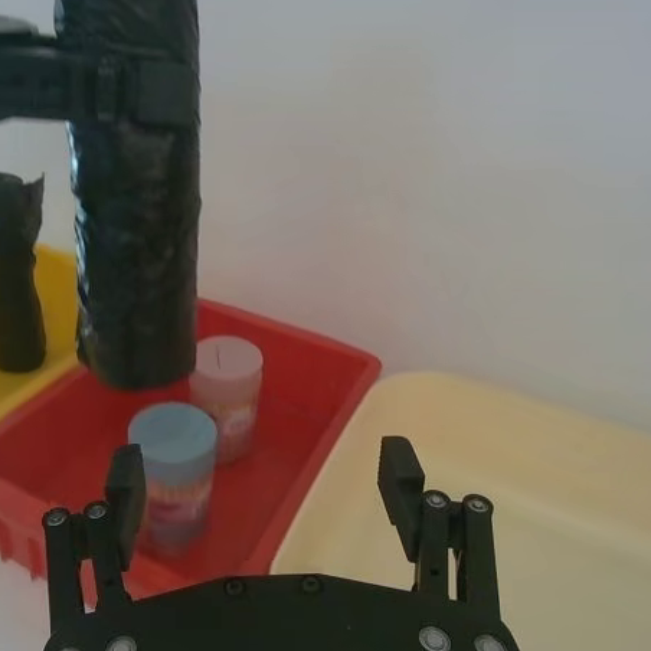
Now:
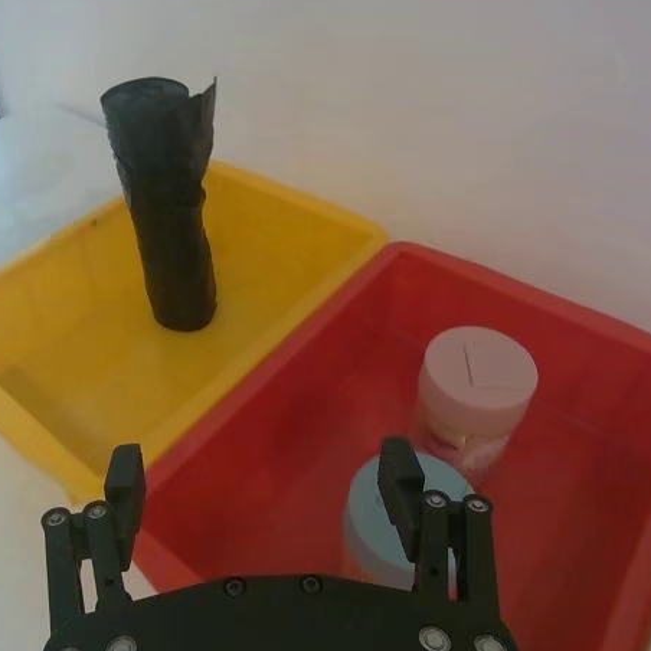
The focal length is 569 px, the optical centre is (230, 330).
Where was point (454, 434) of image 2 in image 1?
[211, 405]
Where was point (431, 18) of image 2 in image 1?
[196, 149]
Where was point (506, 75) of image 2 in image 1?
[246, 187]
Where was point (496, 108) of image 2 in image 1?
[243, 208]
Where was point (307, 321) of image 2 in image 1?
hidden
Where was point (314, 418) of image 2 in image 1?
[123, 424]
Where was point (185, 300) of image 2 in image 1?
[19, 345]
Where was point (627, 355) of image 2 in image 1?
[326, 356]
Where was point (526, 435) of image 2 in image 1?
[275, 423]
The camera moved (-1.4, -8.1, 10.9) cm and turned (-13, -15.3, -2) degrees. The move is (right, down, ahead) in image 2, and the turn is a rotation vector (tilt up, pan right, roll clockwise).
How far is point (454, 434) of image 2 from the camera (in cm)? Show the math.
Same point in image 1: (211, 405)
Lens distortion: small
With the camera's turn undone = (211, 405) rotated by (13, 15.3, 2) degrees = (365, 277)
Shift in y = 277 - 434 = -157 px
Pixels from centre = 277 - 330 = -53 px
Depth = (focal length × move down - pixels from centre × move ahead) / shift = (569 × (-8.1) - (-53) × 10.9) / (-157) = (-4608.9 - (-577.7)) / (-157) = -4031.2 / (-157) = 25.7 cm
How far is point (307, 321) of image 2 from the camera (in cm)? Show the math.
Same point in image 1: hidden, so can't triangulate
Depth ≈ 30.9 cm
